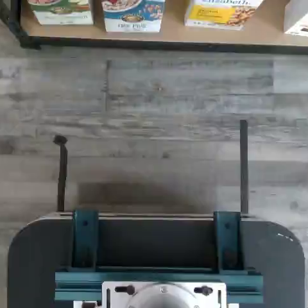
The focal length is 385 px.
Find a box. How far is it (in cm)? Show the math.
Pixel: (133, 14)
Opposite edges: (103, 16), (162, 16)
Size in the image = 162 - 103 = 59 px
True size ~ 12.5 cm
Distance = focal length * true size / size in the image = 385 * 12.5 / 59 = 81.6 cm
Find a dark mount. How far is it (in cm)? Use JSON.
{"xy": [157, 257], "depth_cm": 66.3}
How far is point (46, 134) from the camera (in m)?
1.00
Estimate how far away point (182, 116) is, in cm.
98.7
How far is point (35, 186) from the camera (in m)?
1.00
